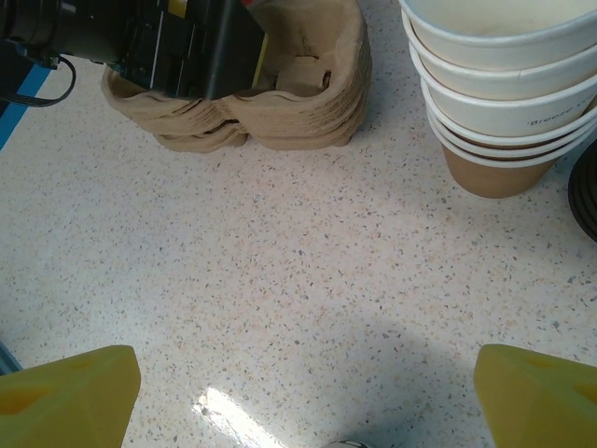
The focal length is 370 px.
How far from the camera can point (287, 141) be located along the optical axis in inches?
11.40

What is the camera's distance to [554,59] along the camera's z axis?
119 mm

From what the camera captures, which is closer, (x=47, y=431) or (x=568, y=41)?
(x=47, y=431)

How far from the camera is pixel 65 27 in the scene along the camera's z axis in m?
0.18

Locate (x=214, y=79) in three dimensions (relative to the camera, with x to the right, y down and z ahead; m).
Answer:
(-0.052, -0.090, 0.222)

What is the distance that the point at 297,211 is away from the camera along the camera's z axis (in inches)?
13.00

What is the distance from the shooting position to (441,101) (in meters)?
0.17

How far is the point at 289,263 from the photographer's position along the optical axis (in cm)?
31.8

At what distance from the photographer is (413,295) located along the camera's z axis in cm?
27.3

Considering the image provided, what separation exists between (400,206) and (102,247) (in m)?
0.33

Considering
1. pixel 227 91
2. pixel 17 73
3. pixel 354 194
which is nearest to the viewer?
pixel 227 91

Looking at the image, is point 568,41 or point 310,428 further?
point 310,428

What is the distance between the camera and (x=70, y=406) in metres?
0.07

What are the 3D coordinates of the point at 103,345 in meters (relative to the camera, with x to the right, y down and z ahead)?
(-0.205, 0.123, 0.376)

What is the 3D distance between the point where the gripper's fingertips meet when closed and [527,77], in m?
0.12

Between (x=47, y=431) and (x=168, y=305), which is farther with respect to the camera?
(x=168, y=305)

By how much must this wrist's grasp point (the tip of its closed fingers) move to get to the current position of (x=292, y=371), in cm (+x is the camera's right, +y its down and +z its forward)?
(-0.7, 8.0, 19.7)

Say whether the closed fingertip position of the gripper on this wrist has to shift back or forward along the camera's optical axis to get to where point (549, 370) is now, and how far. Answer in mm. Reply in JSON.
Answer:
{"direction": "back", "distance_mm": 20}

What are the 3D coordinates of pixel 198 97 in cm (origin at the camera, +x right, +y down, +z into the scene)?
(-6.4, -8.2, 22.9)

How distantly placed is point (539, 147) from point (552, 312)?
0.414ft

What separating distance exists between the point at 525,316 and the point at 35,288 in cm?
50.1

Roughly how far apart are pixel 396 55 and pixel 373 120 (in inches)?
2.75

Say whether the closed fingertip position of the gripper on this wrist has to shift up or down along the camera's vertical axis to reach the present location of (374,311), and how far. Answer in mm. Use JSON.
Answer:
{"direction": "down", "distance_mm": 29}

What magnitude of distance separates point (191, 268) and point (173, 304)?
39mm

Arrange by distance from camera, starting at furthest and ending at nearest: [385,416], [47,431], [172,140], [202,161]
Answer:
[202,161], [172,140], [385,416], [47,431]

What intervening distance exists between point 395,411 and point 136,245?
0.30 meters

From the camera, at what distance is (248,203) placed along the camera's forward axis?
13.85 inches
